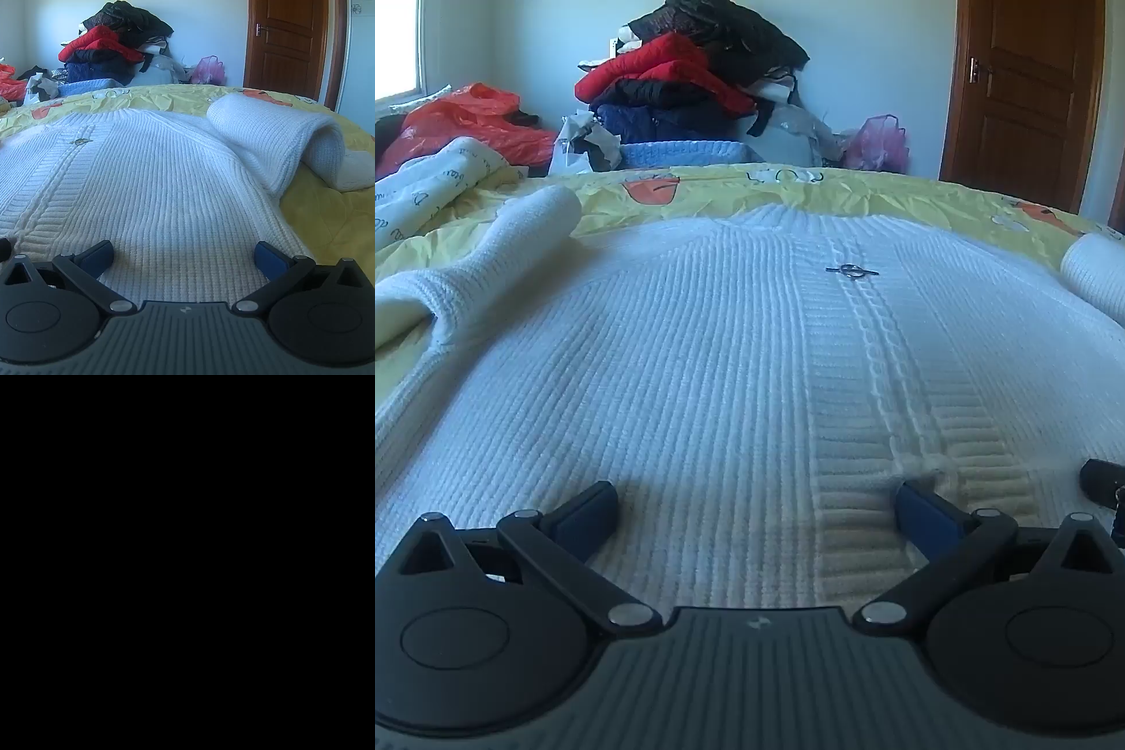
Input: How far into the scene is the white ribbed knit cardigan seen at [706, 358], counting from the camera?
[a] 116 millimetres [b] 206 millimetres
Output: b
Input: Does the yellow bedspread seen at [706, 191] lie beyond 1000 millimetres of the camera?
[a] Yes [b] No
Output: b
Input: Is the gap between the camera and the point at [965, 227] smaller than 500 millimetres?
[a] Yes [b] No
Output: a
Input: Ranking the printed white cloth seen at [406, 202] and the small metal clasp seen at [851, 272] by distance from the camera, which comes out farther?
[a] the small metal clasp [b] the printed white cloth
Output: b
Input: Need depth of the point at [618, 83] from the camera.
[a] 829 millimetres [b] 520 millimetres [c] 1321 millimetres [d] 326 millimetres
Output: c
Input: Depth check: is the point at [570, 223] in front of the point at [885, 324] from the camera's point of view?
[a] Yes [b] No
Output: b
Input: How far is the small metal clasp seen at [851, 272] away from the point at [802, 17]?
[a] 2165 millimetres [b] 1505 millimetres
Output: a
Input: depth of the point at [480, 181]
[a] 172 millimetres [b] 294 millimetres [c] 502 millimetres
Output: c
